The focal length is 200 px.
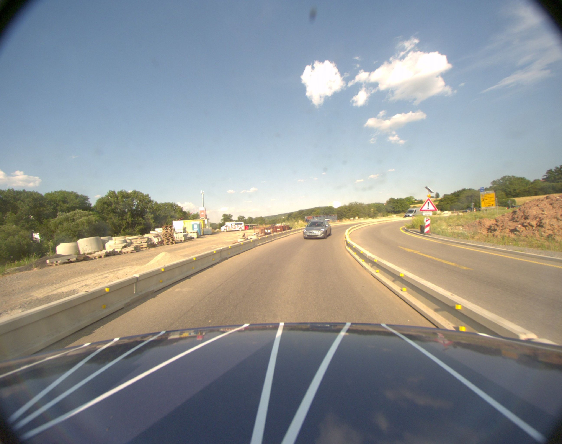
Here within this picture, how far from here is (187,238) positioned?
77.9ft

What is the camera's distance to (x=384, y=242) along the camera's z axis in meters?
12.7

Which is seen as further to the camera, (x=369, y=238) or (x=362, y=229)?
(x=362, y=229)

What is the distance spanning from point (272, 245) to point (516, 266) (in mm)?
10794

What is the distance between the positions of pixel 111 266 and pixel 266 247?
7783 mm

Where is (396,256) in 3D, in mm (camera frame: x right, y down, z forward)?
(4775, 1364, 8259)

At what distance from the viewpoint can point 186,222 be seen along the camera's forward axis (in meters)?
32.2

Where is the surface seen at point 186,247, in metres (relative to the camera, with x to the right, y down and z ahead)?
(-7.57, 1.80, 15.63)

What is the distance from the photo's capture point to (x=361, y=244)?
12.4 meters

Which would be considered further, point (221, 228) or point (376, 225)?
point (221, 228)

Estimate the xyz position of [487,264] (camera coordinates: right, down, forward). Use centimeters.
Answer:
(684, 133, 658)

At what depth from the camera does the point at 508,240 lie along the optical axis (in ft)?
34.9

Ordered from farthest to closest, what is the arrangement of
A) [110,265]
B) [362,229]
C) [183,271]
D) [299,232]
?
[362,229] > [299,232] > [110,265] > [183,271]

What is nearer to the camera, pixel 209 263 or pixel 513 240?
pixel 209 263

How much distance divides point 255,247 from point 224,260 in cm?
371

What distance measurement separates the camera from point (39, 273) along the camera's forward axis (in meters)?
9.09

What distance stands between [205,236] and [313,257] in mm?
24020

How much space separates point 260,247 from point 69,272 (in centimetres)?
875

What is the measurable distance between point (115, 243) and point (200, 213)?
80.0ft

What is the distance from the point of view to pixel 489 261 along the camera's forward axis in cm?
680

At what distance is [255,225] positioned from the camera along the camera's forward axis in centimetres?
5311

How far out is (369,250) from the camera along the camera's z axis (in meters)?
9.96

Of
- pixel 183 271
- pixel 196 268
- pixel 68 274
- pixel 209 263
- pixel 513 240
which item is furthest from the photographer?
pixel 513 240
